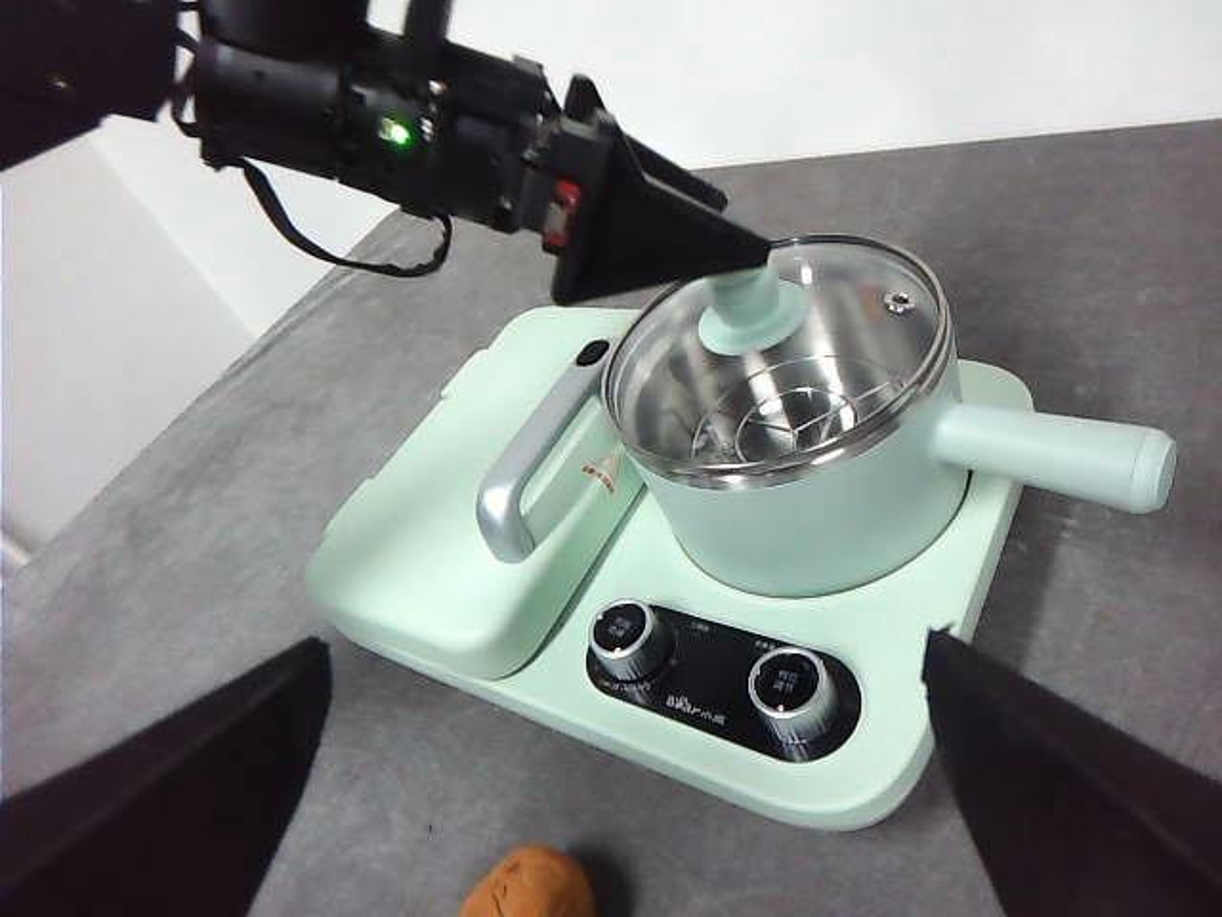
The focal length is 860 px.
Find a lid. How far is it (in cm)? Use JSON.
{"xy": [707, 419], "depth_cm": 39.5}
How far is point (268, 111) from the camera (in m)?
0.29
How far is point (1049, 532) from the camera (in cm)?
43.4
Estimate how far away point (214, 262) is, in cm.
143.1
